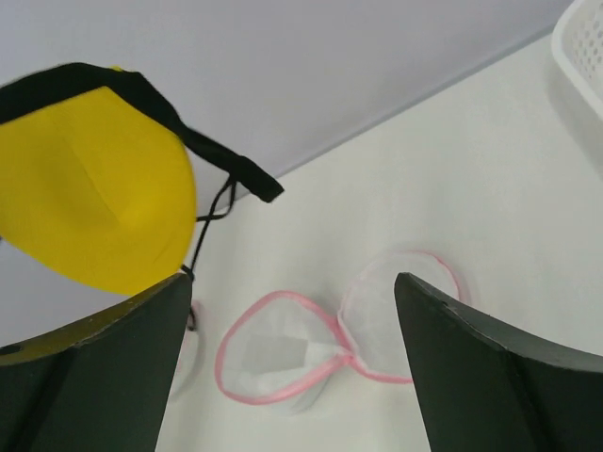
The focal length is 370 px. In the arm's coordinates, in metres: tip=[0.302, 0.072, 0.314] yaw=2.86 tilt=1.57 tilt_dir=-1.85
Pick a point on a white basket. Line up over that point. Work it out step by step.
White basket: at (578, 30)
Spot straight below the gripper: (522, 413)
Gap right in the image ≈ 0.194 m
Gap up in the image ≈ 0.311 m
Image right, in the arm's axes = (cos(yaw), sin(yaw)) = (cos(2.86), sin(2.86)) = (-0.961, 0.278)
Image up, in the arm's axes = (-sin(yaw), cos(yaw)) = (-0.278, -0.961)
Move = gap right * image right + gap up * image up = 0.194 * (-0.961, 0.278) + 0.311 * (-0.278, -0.961) = (-0.273, -0.245) m
Target = tip + move = (0.302, 0.072) + (-0.273, -0.245) = (0.029, -0.173) m
Length of the move = sqrt((-0.273)^2 + (-0.245)^2) = 0.367 m
Lined up to begin with (within 0.02 m)? 0.367 >= 0.02, so no
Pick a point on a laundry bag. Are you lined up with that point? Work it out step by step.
Laundry bag: at (279, 353)
Spot straight below the gripper: (522, 413)
Gap right in the image ≈ -0.265 m
Gap up in the image ≈ 0.112 m
Image right, in the arm's axes = (cos(yaw), sin(yaw)) = (cos(2.86), sin(2.86)) = (-0.961, 0.278)
Image up, in the arm's axes = (-sin(yaw), cos(yaw)) = (-0.278, -0.961)
Move = gap right * image right + gap up * image up = -0.265 * (-0.961, 0.278) + 0.112 * (-0.278, -0.961) = (0.224, -0.181) m
Target = tip + move = (0.302, 0.072) + (0.224, -0.181) = (0.526, -0.109) m
Length of the move = sqrt(0.224^2 + (-0.181)^2) = 0.288 m
Lined up (within 0.02 m)? 0.288 >= 0.02, so no
